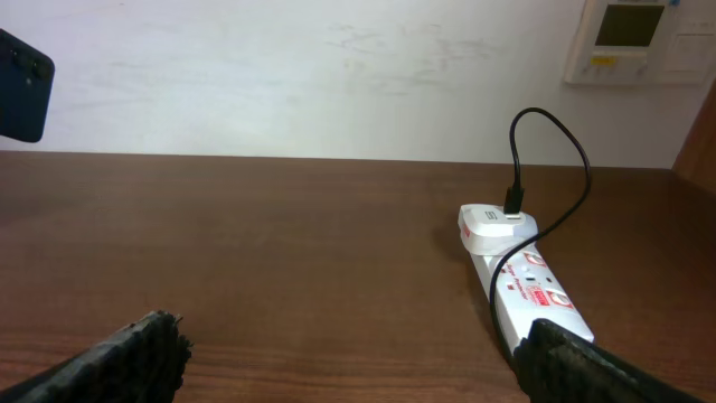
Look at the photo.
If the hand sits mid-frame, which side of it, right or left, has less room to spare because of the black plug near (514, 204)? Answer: Right.
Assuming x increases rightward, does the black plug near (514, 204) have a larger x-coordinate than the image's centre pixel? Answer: Yes.
